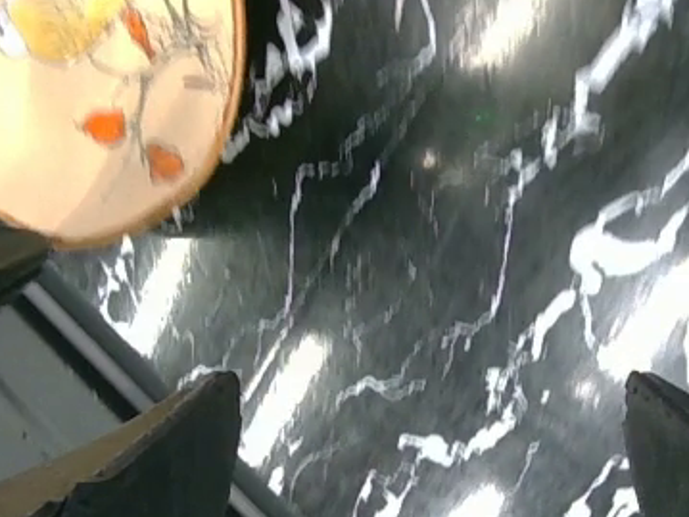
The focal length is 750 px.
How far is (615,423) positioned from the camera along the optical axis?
0.760ft

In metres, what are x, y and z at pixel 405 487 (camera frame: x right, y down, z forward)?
(0.024, 0.089, 0.288)

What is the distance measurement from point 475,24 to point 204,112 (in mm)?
102

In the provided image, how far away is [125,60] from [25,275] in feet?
0.298

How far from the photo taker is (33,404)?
1.360 ft

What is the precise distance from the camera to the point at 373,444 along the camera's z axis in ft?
0.957

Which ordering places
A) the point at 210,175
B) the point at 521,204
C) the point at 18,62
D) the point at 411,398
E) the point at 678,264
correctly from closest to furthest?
the point at 678,264
the point at 521,204
the point at 411,398
the point at 210,175
the point at 18,62

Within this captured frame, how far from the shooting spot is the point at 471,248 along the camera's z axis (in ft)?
0.807

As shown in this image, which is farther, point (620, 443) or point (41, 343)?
point (41, 343)

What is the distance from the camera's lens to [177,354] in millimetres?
343

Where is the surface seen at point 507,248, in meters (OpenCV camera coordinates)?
(0.053, -0.003, 0.238)

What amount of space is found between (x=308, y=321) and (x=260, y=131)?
74 mm

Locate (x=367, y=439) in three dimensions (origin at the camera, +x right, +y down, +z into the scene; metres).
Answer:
(0.009, 0.071, 0.293)

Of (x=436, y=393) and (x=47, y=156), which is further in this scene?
(x=47, y=156)

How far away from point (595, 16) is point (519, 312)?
9.3 cm

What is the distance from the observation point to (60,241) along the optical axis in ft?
1.073

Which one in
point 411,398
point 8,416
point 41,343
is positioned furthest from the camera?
point 8,416

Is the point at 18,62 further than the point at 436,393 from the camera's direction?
Yes

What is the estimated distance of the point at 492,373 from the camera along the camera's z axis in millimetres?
253

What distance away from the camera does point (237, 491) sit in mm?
346

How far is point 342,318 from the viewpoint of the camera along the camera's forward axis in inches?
11.20

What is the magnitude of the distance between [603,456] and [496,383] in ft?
0.141

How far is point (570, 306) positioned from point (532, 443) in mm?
53
